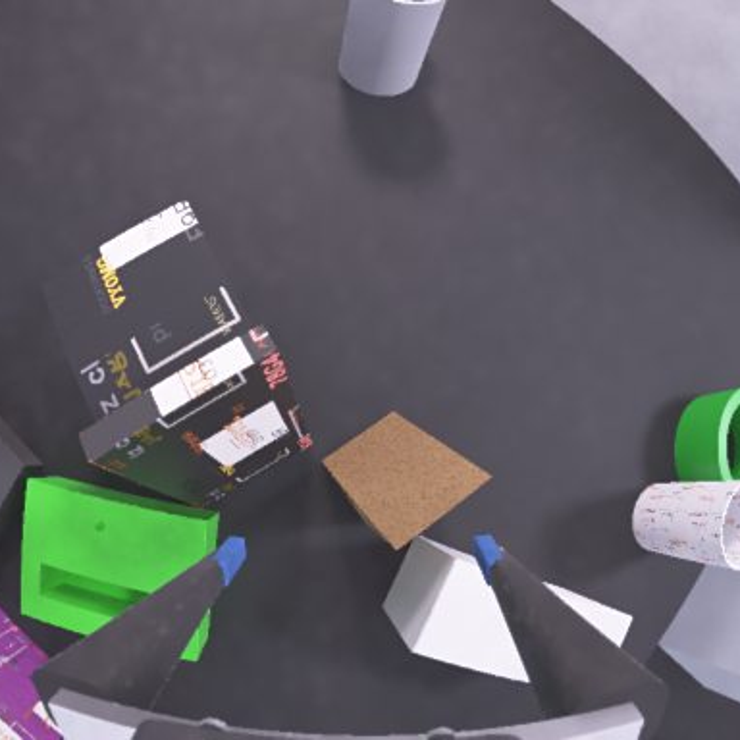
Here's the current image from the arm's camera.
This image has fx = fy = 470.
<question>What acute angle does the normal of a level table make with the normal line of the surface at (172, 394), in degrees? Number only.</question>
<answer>14</answer>
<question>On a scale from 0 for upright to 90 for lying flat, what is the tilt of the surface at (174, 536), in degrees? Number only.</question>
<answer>90</answer>
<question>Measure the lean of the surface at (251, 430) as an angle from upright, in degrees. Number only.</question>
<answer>15</answer>
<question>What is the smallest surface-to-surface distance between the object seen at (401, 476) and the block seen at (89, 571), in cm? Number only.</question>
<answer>7</answer>
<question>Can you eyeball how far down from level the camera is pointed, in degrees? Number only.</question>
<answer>76</answer>
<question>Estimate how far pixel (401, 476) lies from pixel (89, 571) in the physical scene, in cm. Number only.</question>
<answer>18</answer>
